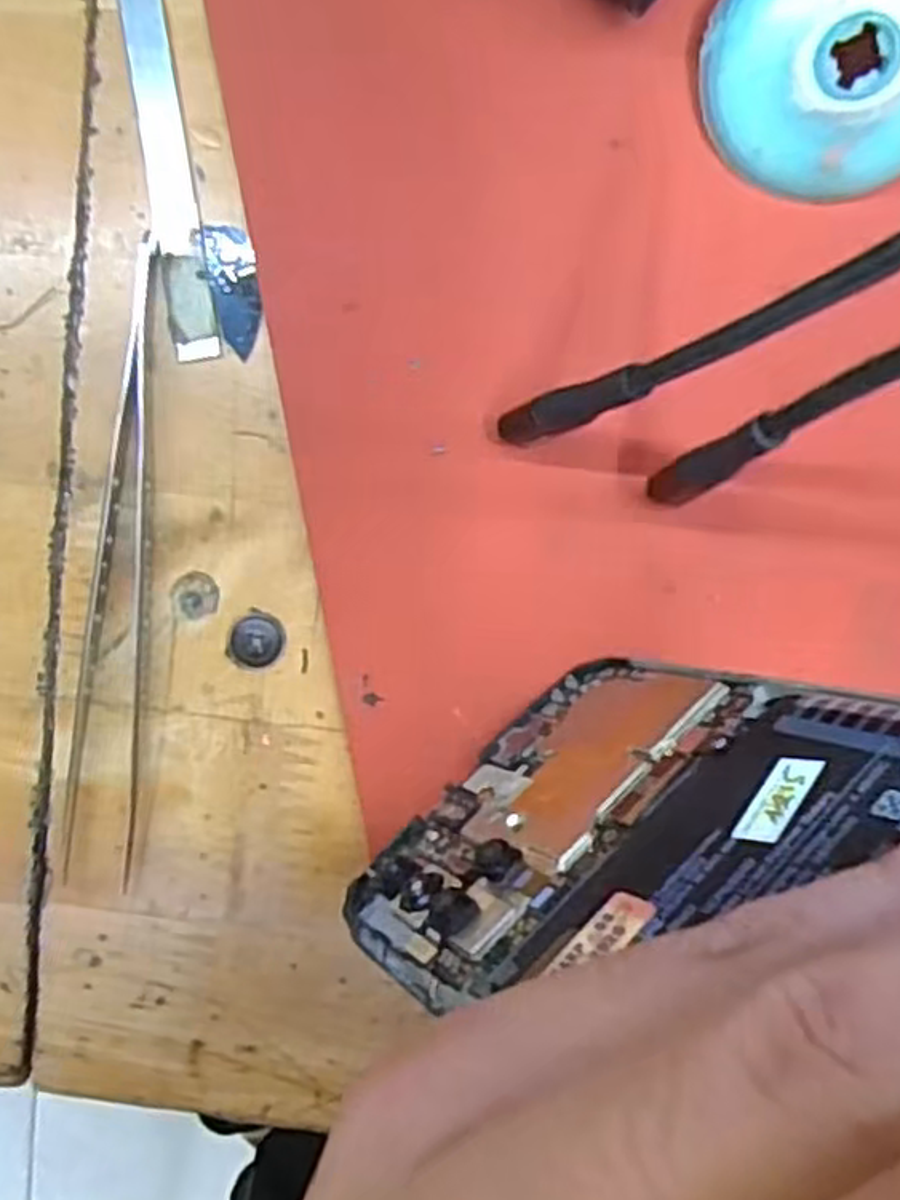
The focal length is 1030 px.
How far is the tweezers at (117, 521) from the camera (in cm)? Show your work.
Opposite edges: (145, 239), (64, 877)
Real size parallel to the image plane ≈ 13.3 cm
Size in the image = √((145 − 64)² + (877 − 239)²) = 643 px
Distance = focal length × real size / size in the image = 1030 × 13.3 / 643 = 21.3 cm
